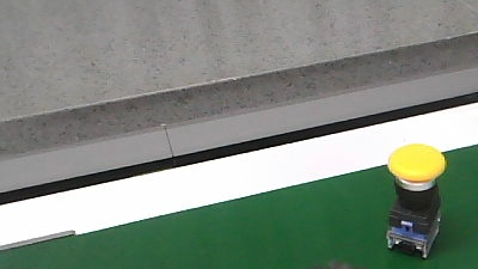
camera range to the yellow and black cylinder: 15.6 in
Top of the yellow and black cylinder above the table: 5.7 in
